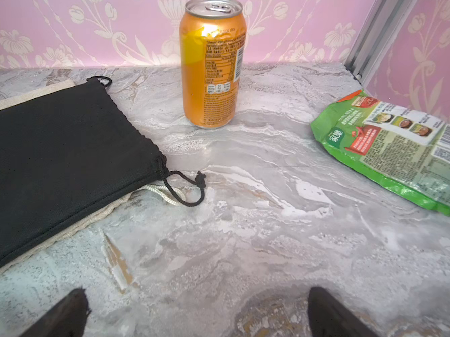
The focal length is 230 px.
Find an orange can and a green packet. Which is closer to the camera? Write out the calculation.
Orange can: pixel (212, 24), depth ≈ 19.6 cm
Green packet: pixel (412, 151), depth ≈ 22.5 cm
Compare the depths: 19.6 < 22.5
Closer to the camera: orange can
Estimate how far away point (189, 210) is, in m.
0.210
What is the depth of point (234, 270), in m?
0.178
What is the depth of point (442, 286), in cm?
17.0
